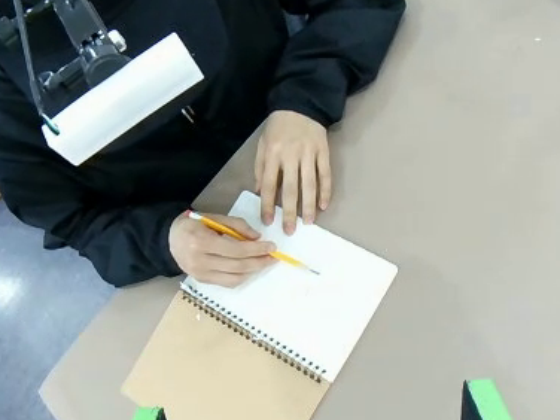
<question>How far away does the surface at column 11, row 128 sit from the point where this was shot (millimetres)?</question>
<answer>About 558 mm.</answer>
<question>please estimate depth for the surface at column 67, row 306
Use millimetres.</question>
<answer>About 1672 mm.</answer>
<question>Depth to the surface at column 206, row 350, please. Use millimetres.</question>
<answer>About 587 mm.</answer>
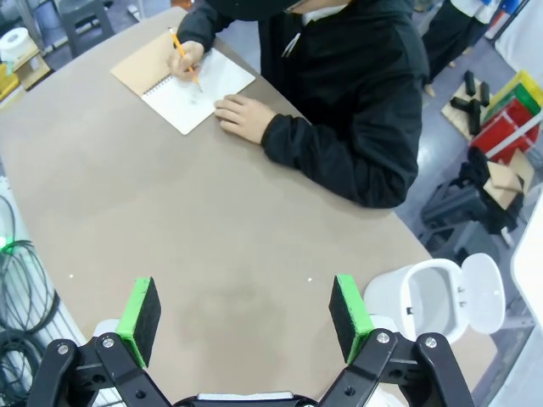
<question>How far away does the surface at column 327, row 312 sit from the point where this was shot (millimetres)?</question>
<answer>About 503 mm.</answer>
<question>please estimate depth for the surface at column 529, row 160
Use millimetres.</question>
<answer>About 1446 mm.</answer>
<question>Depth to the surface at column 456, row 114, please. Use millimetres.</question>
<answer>About 1870 mm.</answer>
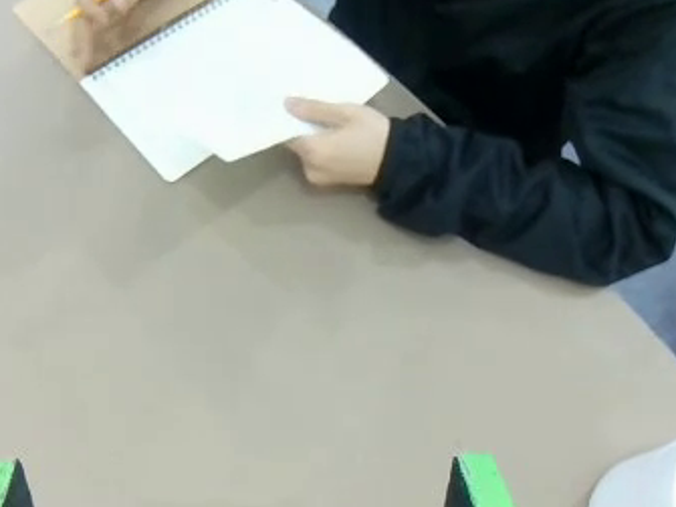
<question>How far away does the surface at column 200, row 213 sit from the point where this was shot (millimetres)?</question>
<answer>About 615 mm.</answer>
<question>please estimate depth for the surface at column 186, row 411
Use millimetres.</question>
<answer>About 545 mm.</answer>
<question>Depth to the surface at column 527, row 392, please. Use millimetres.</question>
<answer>About 586 mm.</answer>
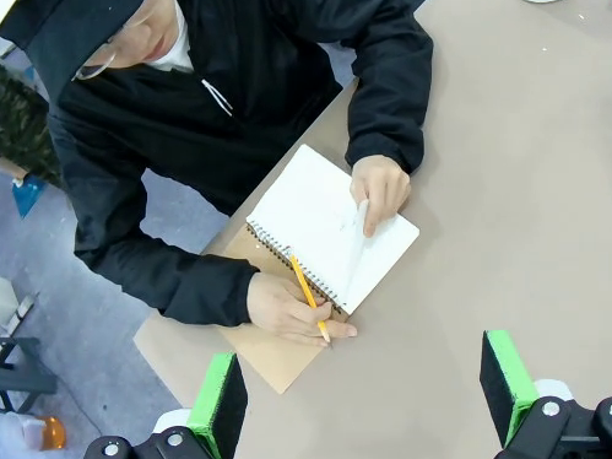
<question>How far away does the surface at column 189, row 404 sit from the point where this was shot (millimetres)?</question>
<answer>About 601 mm.</answer>
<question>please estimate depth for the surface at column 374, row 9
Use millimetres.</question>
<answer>About 576 mm.</answer>
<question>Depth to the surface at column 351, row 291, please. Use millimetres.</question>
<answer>About 570 mm.</answer>
